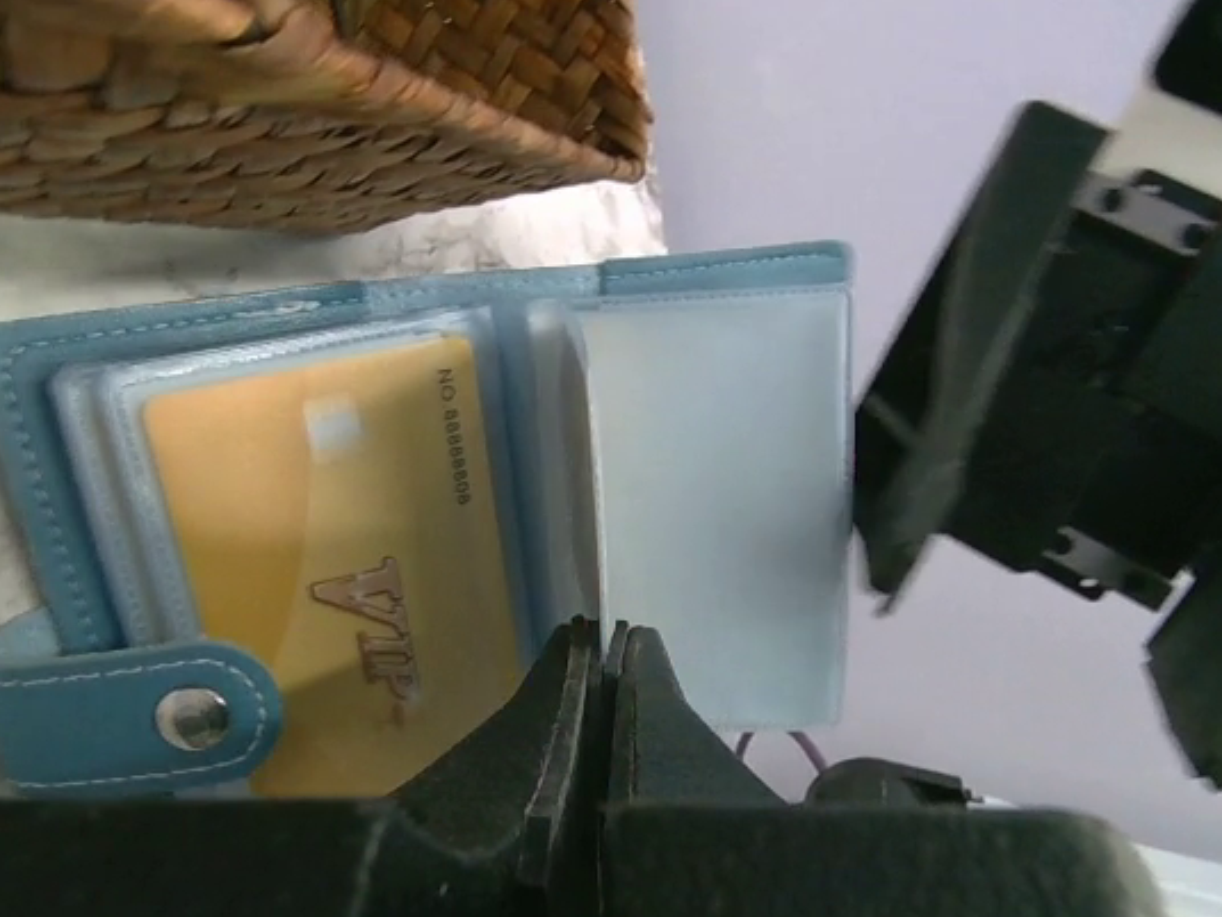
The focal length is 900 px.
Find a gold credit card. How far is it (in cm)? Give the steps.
Pixel: (331, 505)
Opposite edges: (199, 611), (501, 540)
Apparent span = √((501 − 199)² + (611 − 540)²) = 310 px
True span ≈ 5.1 cm
Distance from the camera = focal length × true span ÷ apparent span = 900 × 5.1 ÷ 310 = 14.8 cm
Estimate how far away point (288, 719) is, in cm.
13.6
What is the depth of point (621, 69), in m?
0.212
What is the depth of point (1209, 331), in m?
0.205
